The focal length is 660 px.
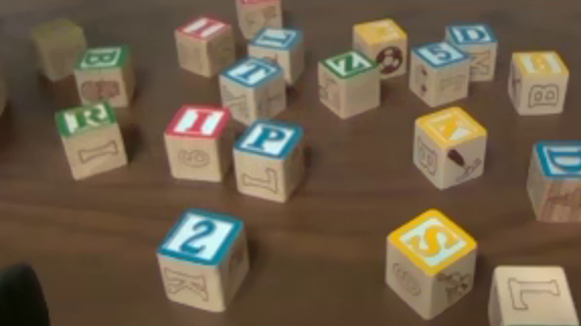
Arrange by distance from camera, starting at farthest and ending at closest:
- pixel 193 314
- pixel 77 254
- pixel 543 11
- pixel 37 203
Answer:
pixel 543 11, pixel 37 203, pixel 77 254, pixel 193 314

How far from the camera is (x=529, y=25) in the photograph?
0.504m

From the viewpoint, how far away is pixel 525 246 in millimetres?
321

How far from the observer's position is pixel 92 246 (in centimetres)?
35.1

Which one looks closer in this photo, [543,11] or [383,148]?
[383,148]

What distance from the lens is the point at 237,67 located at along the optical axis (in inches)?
16.41

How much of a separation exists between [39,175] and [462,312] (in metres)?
0.250

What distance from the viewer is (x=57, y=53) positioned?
468 millimetres

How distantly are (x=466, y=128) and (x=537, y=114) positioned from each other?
0.085 meters

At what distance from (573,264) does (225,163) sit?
7.49 inches

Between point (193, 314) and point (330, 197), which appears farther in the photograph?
point (330, 197)

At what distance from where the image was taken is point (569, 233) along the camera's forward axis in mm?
325

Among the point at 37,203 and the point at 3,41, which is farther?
the point at 3,41

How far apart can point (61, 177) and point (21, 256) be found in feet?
0.197

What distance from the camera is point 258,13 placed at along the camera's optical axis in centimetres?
49.6

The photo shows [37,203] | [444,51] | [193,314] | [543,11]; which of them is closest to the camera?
[193,314]

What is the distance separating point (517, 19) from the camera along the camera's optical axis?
1.680 feet

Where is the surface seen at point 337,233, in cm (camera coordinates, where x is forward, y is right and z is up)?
(34.0, 2.5, -3.5)

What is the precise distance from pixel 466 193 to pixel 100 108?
212 millimetres

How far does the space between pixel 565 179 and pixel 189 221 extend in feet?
0.594

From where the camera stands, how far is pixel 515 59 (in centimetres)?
40.4

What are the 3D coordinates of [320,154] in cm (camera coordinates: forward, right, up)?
(39.3, 1.9, 0.5)

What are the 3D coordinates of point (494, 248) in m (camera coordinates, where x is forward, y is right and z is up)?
(0.322, 0.101, -0.042)
